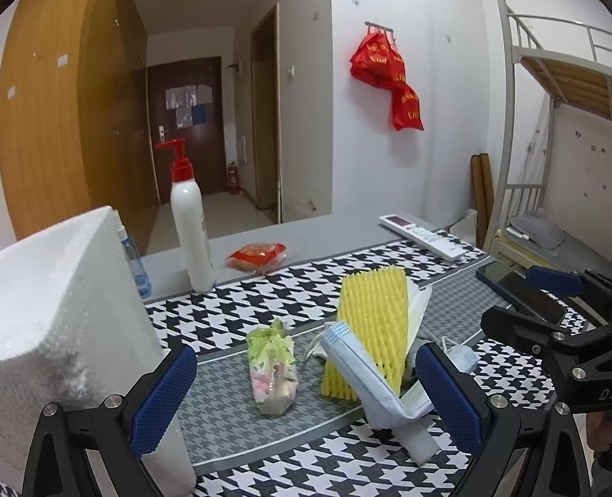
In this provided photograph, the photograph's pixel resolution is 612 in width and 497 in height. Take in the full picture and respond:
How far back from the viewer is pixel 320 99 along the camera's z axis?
129.5 centimetres

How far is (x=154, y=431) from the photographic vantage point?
0.061 metres

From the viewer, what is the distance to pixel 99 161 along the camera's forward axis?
1.112 metres

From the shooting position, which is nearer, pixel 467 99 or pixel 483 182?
pixel 467 99

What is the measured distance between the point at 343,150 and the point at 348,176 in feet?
0.506

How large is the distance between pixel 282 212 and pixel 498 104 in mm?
2188

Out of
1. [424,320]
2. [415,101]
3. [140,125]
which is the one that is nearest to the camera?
[424,320]

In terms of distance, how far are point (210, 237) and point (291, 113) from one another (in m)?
1.311

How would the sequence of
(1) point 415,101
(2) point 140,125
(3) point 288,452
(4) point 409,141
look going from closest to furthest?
(3) point 288,452, (1) point 415,101, (4) point 409,141, (2) point 140,125

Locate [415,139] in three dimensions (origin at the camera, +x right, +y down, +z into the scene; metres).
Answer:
(0.693, -0.703, 1.491)

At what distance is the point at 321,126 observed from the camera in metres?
1.361

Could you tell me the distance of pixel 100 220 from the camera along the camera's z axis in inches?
5.29

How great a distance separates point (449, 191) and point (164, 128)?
3429 millimetres

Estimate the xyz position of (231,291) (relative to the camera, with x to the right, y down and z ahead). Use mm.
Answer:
(-98, 56, 336)

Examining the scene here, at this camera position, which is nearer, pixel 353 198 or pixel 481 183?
pixel 353 198

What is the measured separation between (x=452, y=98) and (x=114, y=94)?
2.430 metres

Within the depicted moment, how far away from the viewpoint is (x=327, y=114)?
1278 mm

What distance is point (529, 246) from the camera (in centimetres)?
103.2

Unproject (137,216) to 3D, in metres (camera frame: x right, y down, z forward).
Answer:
(-1.462, -0.304, 1.964)

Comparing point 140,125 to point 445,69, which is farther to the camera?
point 140,125

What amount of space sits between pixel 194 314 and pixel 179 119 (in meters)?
3.629

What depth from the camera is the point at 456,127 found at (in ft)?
5.264

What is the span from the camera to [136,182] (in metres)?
2.054
